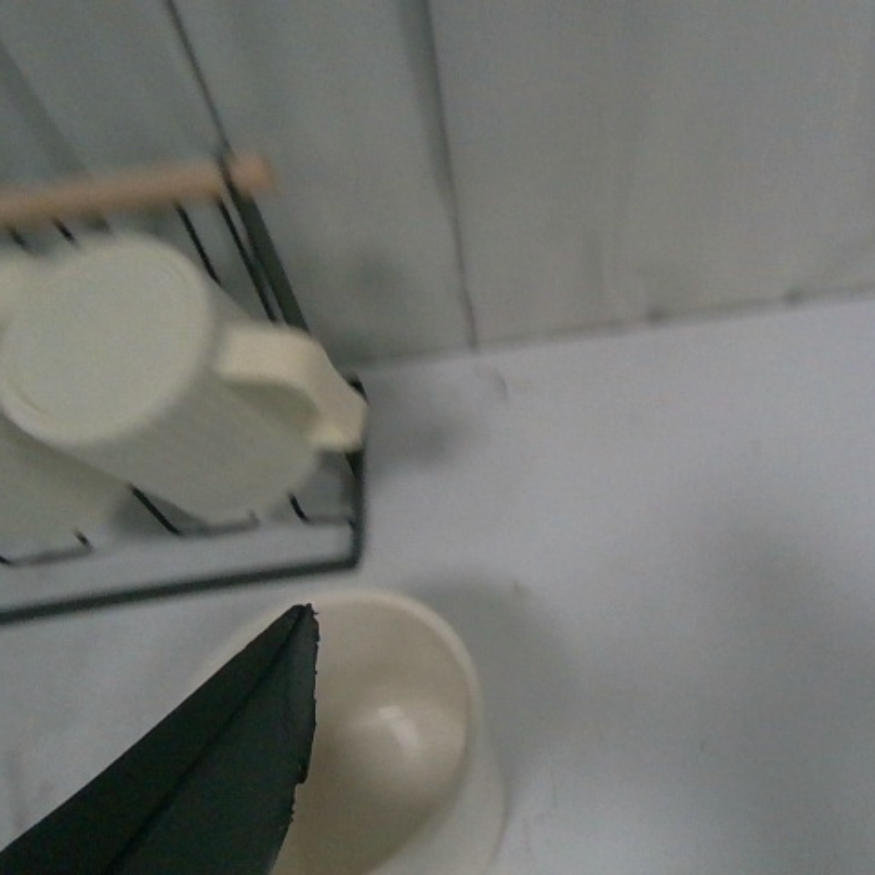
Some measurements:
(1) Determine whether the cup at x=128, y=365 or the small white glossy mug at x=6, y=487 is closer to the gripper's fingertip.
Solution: the cup
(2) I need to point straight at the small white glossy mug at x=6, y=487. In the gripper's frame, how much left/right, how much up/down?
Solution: left by 19.1 cm and down by 7.0 cm
